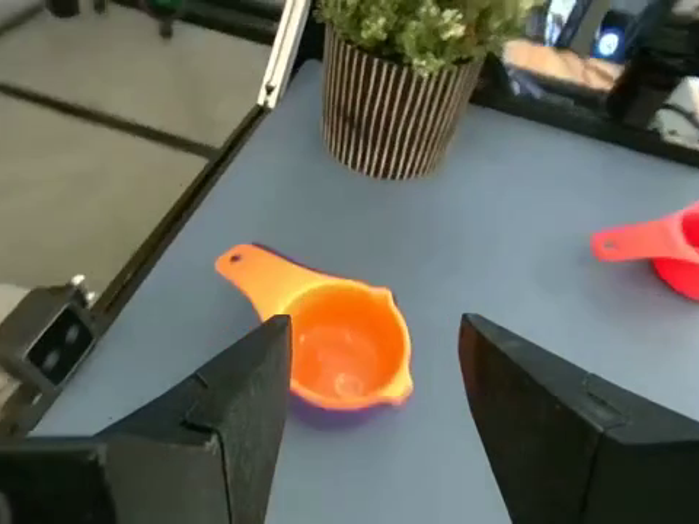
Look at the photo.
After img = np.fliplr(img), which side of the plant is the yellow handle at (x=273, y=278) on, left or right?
right
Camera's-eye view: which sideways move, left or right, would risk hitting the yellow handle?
left
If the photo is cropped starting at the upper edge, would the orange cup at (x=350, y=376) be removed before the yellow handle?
no
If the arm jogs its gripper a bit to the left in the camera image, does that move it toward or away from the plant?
away from
